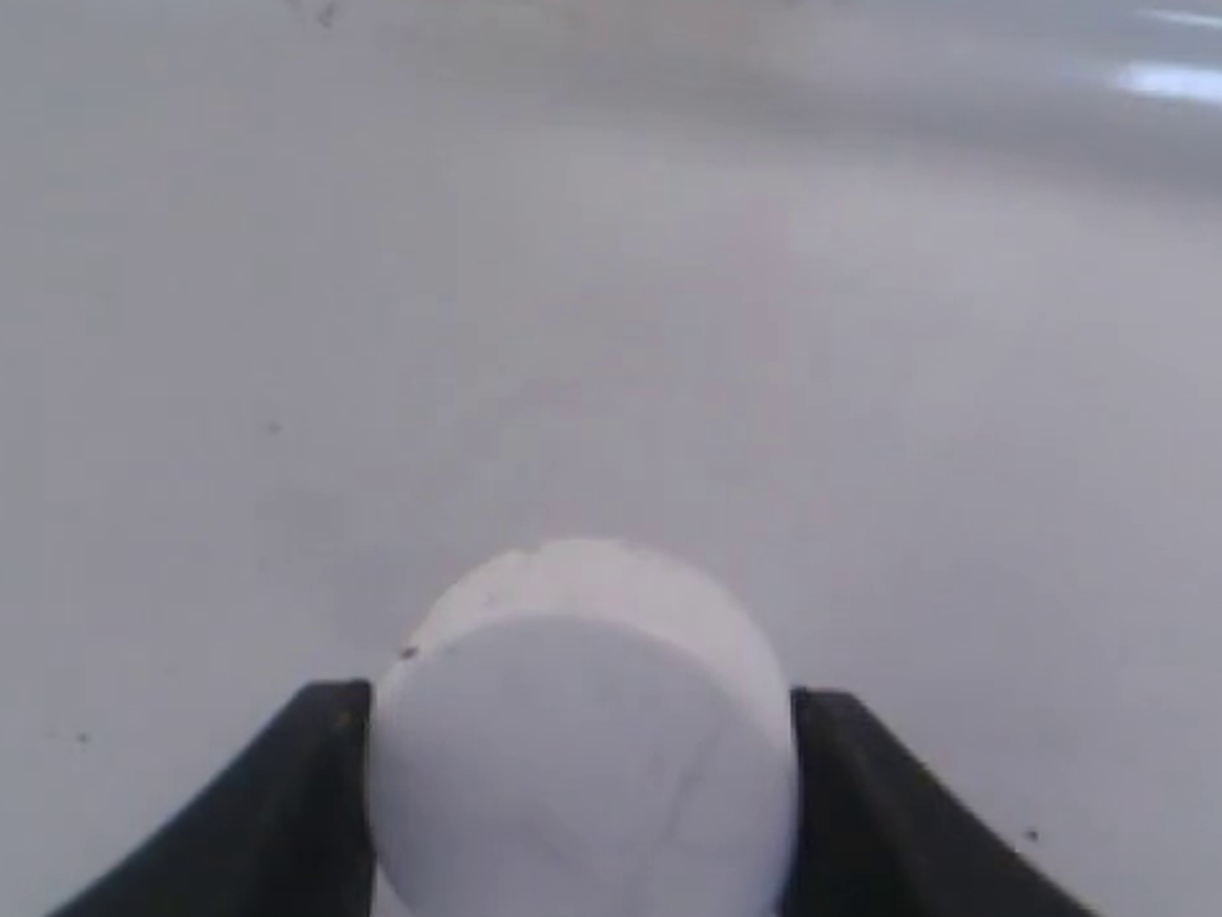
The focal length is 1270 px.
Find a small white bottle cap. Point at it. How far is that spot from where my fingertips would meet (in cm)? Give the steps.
Where the fingertips would meet: pixel (594, 783), depth ≈ 12.0 cm
Small white bottle cap: pixel (582, 807), depth ≈ 10.1 cm
Forward = object depth - fingertip depth = 10.1 - 12.0 = -1.9 cm
Right of the fingertips ≈ -0.1 cm
Down from the fingertips ≈ -0.3 cm
Total distance = √(forward² + right² + down²) = √((-1.9)² + (-0.1)² + (-0.3)²) = 1.9 cm
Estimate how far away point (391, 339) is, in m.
0.139
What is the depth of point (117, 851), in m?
0.152
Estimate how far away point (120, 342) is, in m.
0.144
